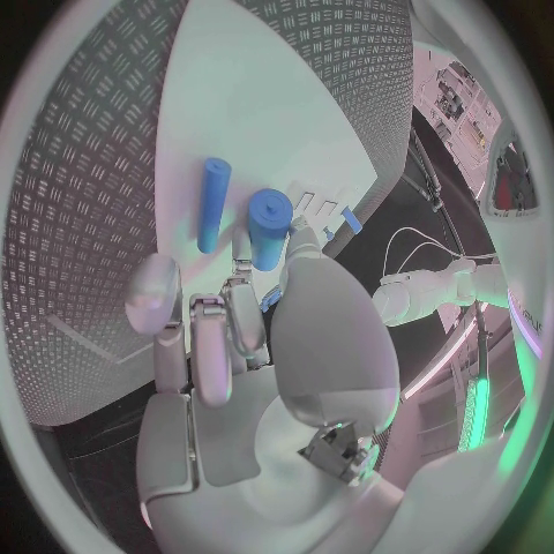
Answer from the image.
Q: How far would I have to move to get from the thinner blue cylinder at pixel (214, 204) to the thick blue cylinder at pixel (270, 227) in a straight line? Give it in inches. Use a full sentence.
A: The thinner blue cylinder at pixel (214, 204) and the thick blue cylinder at pixel (270, 227) are 1.8 in apart.
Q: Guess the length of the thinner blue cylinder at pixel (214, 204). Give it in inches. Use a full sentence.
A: A ruler laid along the thinner blue cylinder at pixel (214, 204) would read about 1.9 in.
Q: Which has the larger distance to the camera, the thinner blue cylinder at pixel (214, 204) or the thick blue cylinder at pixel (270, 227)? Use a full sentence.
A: Between the thinner blue cylinder at pixel (214, 204) and the thick blue cylinder at pixel (270, 227), the object deeper in the scene is the thick blue cylinder.
